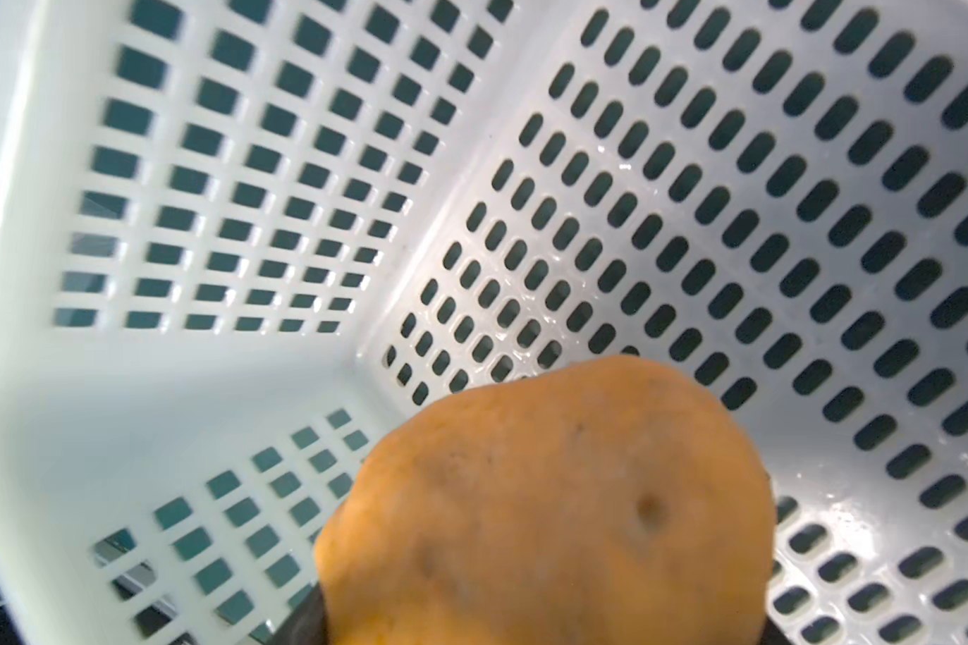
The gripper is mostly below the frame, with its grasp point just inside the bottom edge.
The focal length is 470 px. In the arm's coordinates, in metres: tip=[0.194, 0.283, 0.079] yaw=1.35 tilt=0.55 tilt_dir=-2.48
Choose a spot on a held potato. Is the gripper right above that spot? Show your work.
Held potato: pixel (547, 560)
Where the gripper would land: (514, 610)
Offset right in the picture ~ 0.014 m
Offset up in the picture ~ 0.024 m
Picture right, in the arm's axes = (cos(yaw), sin(yaw)) = (cos(1.35), sin(1.35)) = (0.219, 0.976)
Picture up, in the arm's axes = (-sin(yaw), cos(yaw)) = (-0.976, 0.219)
Move = offset right * picture right + offset up * picture up = 0.014 * (0.219, 0.976) + 0.024 * (-0.976, 0.219) = (-0.020, 0.019) m
Target = tip + move = (0.194, 0.283) + (-0.020, 0.019) = (0.174, 0.302) m
Distance to move = sqrt((-0.020)**2 + 0.019**2) = 0.028 m
Lined up (within 0.02 m)? 0.028 >= 0.02, so no
